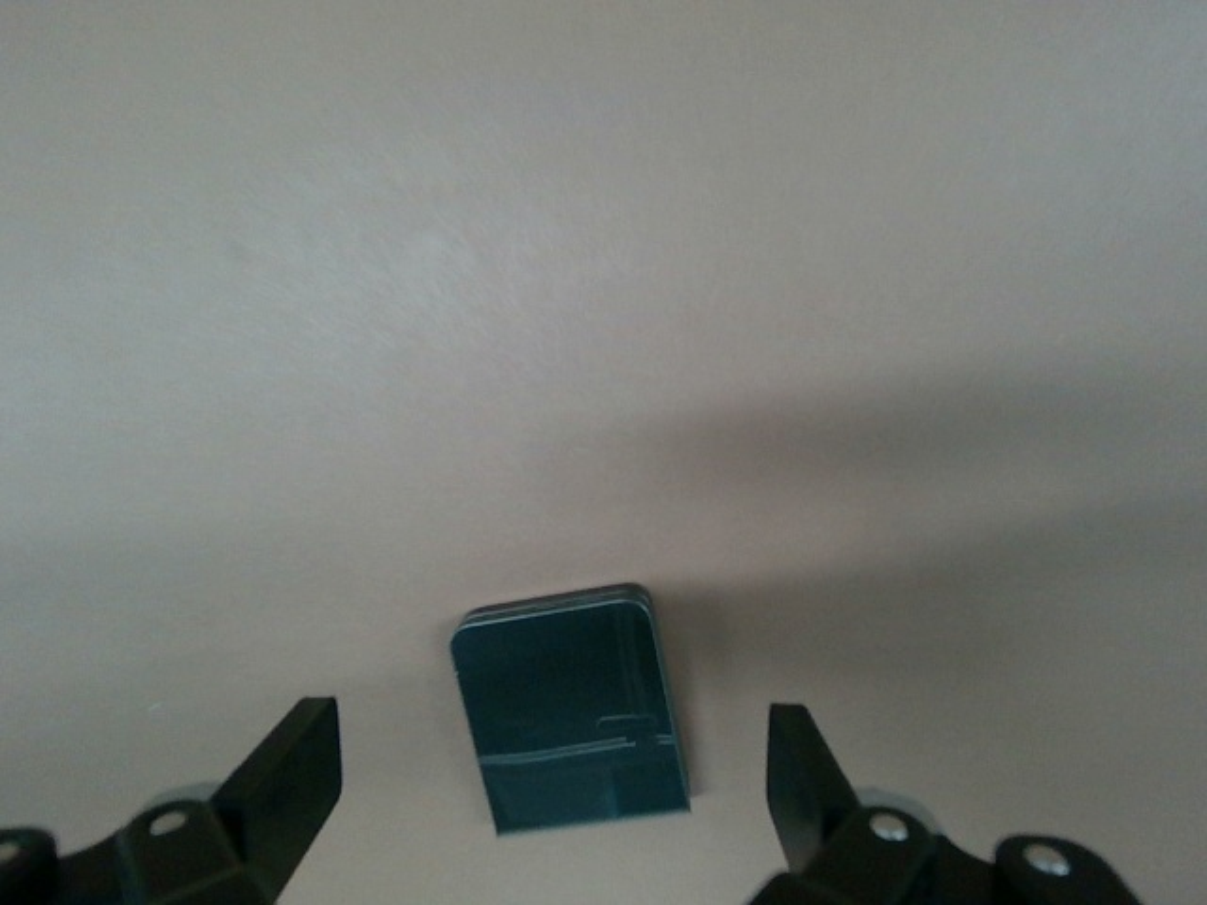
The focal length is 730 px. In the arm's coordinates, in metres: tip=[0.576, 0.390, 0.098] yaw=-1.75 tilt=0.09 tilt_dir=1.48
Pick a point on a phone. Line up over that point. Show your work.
Phone: pixel (568, 715)
Going straight down, the gripper lands at: (599, 594)
Offset right in the picture ≈ -0.011 m
Offset up in the picture ≈ -0.045 m
Picture right, in the arm's axes = (cos(yaw), sin(yaw)) = (cos(-1.75), sin(-1.75)) = (-0.178, -0.984)
Picture up, in the arm's axes = (-sin(yaw), cos(yaw)) = (0.984, -0.178)
Move = offset right · picture right + offset up · picture up = -0.011 · (-0.178, -0.984) + (-0.045) · (0.984, -0.178) = (-0.042, 0.019) m
New position = tip + move = (0.576, 0.390) + (-0.042, 0.019) = (0.534, 0.409) m
Length of the move = √((-0.042)² + 0.019²) = 0.046 m
Already lined up (within 0.02 m)? 0.046 ≥ 0.02, so no
